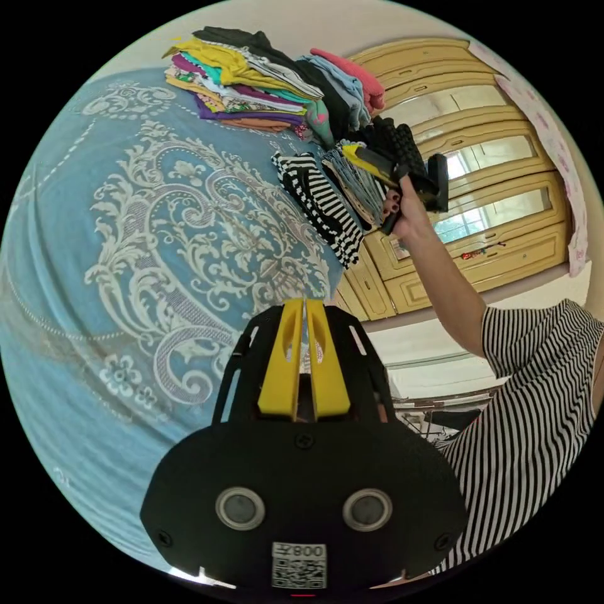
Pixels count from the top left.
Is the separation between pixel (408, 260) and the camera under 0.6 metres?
No

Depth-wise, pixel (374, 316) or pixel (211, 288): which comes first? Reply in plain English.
Pixel (211, 288), it seems.

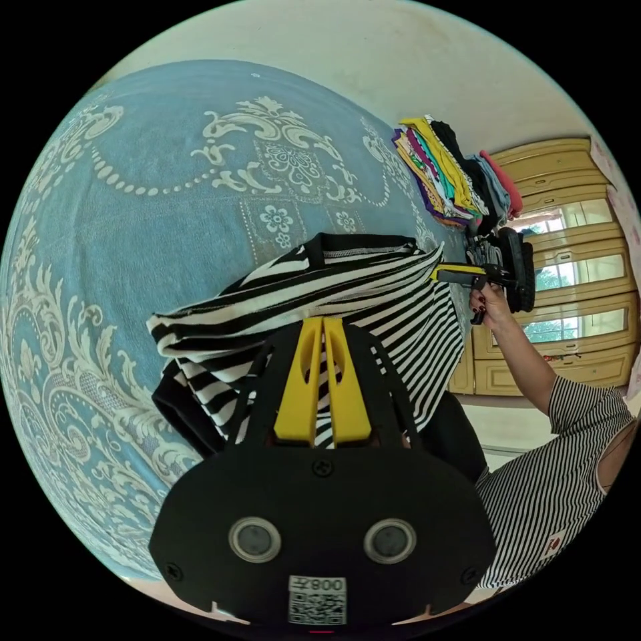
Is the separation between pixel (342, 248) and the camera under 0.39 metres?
Yes

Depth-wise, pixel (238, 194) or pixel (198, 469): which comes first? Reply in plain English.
Pixel (198, 469), it seems.

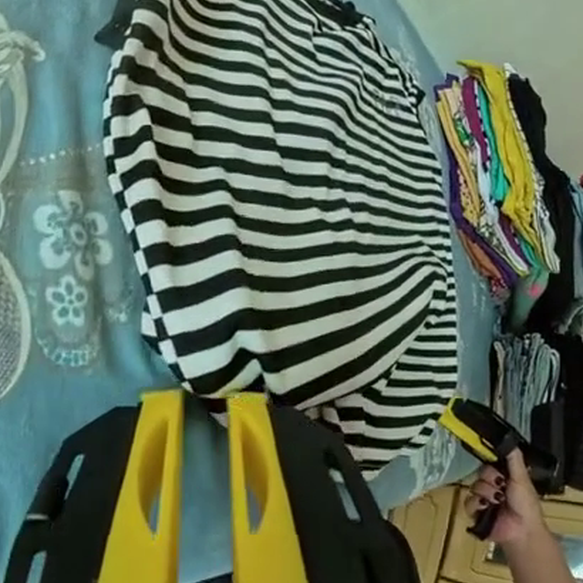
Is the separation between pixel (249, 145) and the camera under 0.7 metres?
Yes

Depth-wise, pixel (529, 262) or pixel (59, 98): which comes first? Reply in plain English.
Pixel (59, 98), it seems.

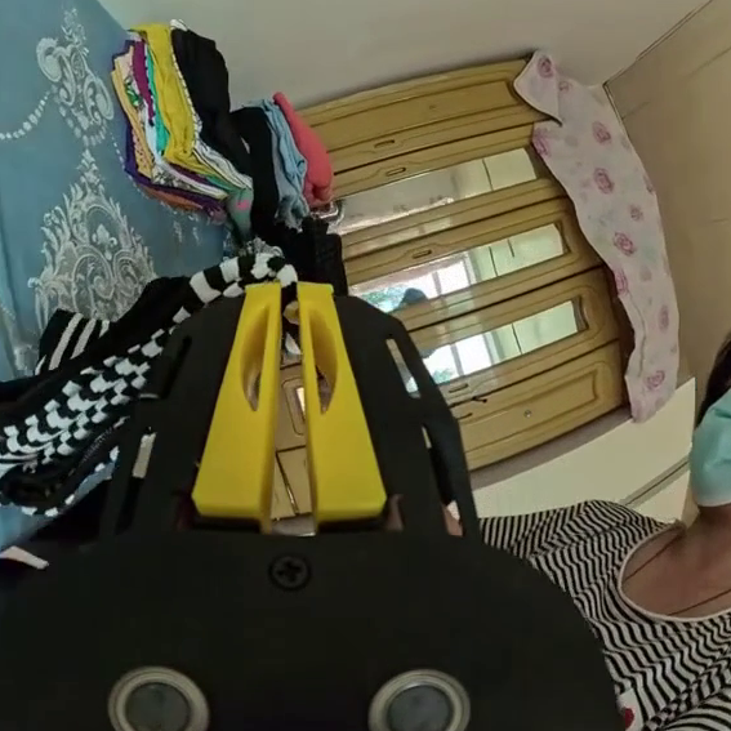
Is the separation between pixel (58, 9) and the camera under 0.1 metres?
No

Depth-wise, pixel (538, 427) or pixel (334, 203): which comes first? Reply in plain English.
Pixel (334, 203), it seems.

